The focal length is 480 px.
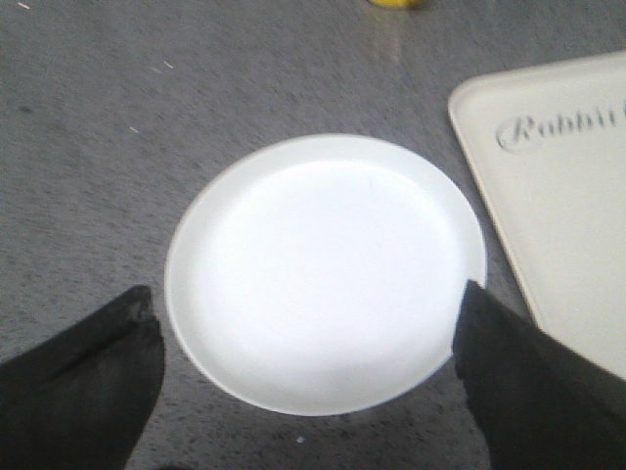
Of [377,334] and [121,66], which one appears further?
[121,66]

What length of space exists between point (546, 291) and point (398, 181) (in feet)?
0.368

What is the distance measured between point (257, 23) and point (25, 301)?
0.311 meters

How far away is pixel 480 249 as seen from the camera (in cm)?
27.6

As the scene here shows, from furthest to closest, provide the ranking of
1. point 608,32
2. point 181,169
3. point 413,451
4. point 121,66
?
point 121,66 > point 608,32 > point 181,169 > point 413,451

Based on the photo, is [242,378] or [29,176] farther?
[29,176]

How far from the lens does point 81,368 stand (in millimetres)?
77

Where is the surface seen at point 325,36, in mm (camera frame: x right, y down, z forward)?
(10, -161, 439)

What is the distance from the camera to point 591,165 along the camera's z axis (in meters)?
0.317

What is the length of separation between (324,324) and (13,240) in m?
0.230

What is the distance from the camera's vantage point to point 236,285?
30.0cm

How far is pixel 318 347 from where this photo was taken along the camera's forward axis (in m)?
0.270

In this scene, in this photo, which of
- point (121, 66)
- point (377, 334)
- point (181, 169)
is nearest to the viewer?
point (377, 334)

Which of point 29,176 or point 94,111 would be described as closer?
point 29,176

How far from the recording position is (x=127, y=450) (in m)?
0.089

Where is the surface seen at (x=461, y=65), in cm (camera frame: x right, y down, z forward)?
(12.1, -12.1, 39.5)

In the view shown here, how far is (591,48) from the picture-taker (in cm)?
38.8

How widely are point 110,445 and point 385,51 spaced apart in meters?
0.392

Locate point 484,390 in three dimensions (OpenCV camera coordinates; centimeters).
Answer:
(3.4, 3.5, 9.6)

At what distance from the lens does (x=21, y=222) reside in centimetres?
34.8

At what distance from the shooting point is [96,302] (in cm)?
30.5

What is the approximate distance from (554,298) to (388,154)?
0.442ft

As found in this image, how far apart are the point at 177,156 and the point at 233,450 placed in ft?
0.714
